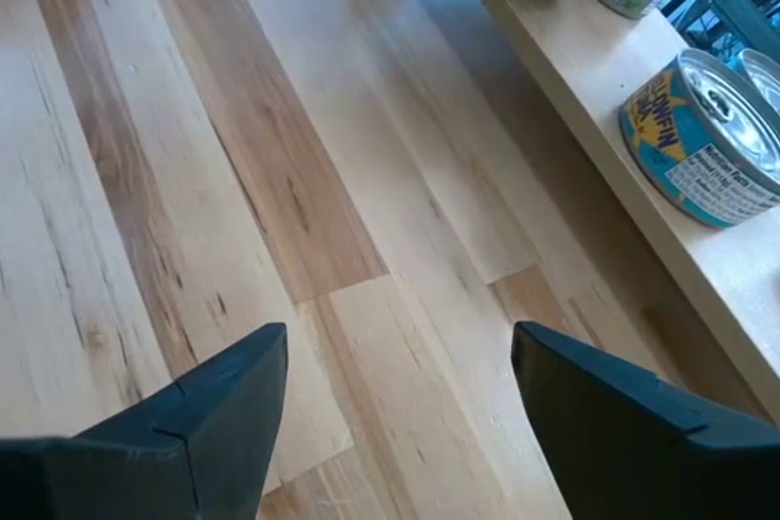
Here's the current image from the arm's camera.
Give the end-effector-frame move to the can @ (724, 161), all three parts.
It needs 14.1 cm to the right, 2.7 cm up and 10.2 cm forward.
